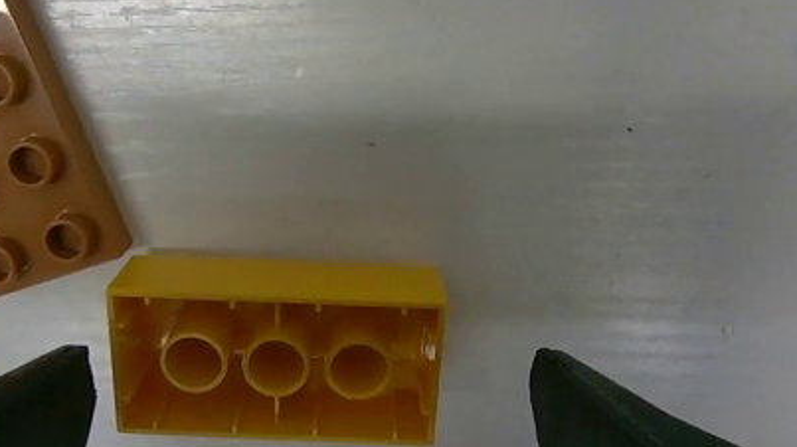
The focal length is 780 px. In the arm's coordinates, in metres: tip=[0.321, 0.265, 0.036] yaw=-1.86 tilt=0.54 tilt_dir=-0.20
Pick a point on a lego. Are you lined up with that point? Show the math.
Lego: pixel (258, 349)
Where the gripper would land: (309, 366)
Gap right in the picture ≈ -0.011 m
Gap up in the picture ≈ 0.002 m
Picture right, in the arm's axes = (cos(yaw), sin(yaw)) = (cos(-1.86), sin(-1.86)) = (-0.285, -0.958)
Picture up, in the arm's axes = (-sin(yaw), cos(yaw)) = (0.958, -0.285)
Move = gap right × picture right + gap up × picture up = -0.011 × (-0.285, -0.958) + 0.002 × (0.958, -0.285) = (0.005, 0.010) m
New position = tip + move = (0.321, 0.265) + (0.005, 0.010) = (0.326, 0.275) m
Distance to move = √(0.005² + 0.010²) = 0.011 m
Lined up (within 0.02 m)? 0.011 < 0.02, so yes
